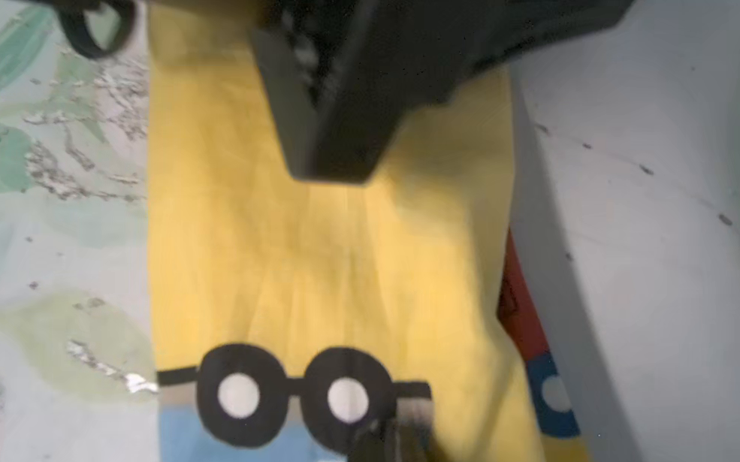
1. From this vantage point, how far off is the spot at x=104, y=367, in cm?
Roughly 15.2 centimeters
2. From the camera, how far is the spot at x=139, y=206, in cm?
Roughly 16.3 centimeters
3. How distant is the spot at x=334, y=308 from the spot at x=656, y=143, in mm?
Roughly 103 millimeters
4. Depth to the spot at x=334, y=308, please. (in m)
Roughly 0.129 meters
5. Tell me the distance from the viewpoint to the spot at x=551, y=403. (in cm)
Roughly 13.1 centimeters
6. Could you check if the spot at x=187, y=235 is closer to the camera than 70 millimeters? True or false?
False
